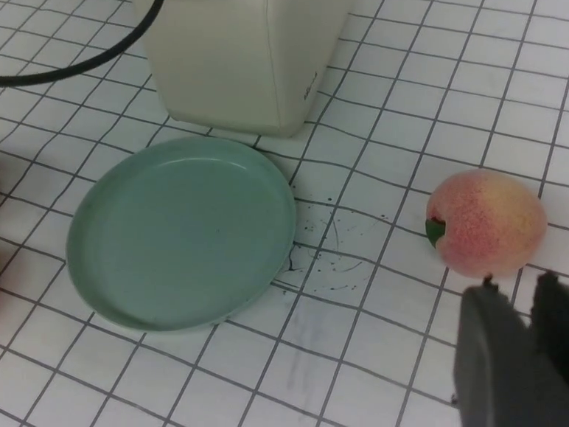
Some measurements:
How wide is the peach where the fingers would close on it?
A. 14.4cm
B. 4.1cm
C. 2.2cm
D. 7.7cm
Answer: D
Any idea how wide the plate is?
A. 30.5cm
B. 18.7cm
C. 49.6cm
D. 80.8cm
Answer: B
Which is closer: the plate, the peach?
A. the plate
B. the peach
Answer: B
